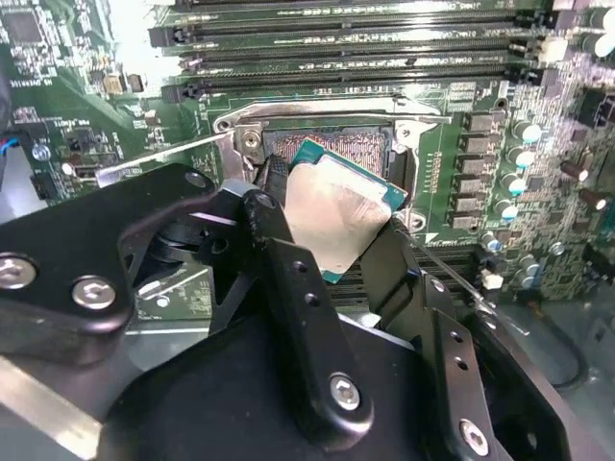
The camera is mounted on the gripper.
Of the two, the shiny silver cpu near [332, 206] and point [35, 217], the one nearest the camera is point [35, 217].
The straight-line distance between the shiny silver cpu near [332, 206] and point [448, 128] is 8cm.
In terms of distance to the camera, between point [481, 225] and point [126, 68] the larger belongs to point [481, 225].
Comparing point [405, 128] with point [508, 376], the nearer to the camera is point [508, 376].
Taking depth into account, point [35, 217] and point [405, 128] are 14cm apart.
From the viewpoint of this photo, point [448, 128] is 18cm away.
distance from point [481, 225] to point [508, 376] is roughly 12cm
